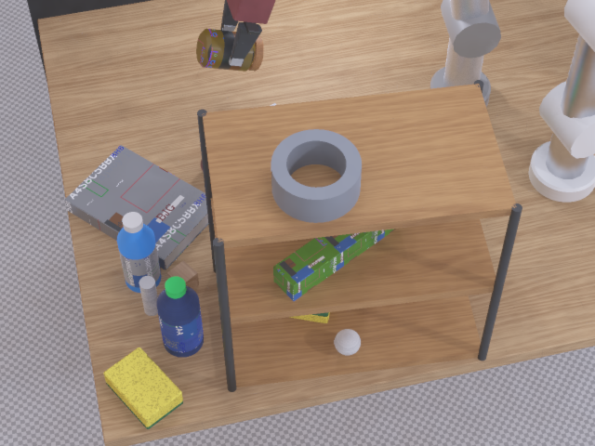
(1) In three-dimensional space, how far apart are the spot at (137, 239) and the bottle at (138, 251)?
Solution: 0.02 m
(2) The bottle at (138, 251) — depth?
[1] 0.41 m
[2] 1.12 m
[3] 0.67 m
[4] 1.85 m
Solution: [4] 1.85 m
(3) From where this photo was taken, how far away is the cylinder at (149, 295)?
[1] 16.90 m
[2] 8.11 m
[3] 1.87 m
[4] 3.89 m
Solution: [3] 1.87 m
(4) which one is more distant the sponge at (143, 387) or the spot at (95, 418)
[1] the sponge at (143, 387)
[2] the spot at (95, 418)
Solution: [2] the spot at (95, 418)
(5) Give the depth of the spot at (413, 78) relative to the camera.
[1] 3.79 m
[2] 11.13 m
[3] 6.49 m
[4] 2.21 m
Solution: [4] 2.21 m
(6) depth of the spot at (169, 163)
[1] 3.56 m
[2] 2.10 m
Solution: [2] 2.10 m
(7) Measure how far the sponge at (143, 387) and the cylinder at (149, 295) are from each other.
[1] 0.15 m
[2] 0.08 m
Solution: [1] 0.15 m
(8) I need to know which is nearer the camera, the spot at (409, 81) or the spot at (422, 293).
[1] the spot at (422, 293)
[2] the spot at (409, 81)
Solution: [1] the spot at (422, 293)
